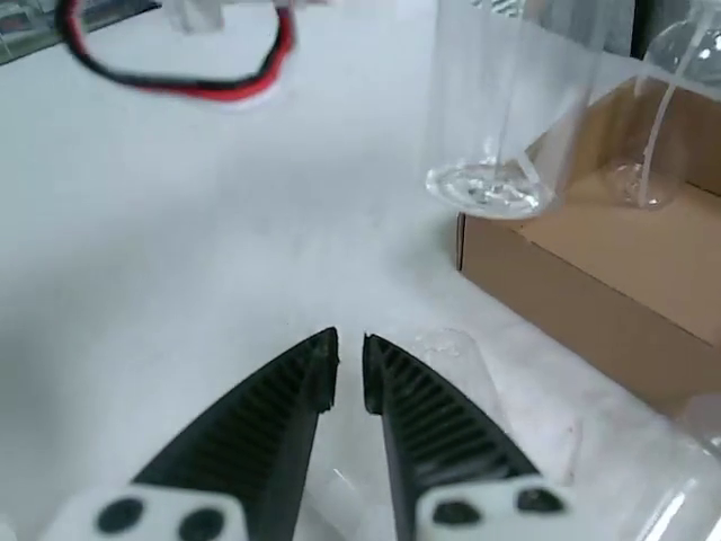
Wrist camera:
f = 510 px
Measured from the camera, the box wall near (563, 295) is 22 cm away.
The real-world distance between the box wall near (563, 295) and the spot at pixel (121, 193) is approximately 28 cm.
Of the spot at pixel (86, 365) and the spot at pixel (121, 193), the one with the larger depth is the spot at pixel (121, 193).
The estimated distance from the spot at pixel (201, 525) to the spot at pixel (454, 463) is 4 cm.
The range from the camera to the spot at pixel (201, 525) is 7 cm.
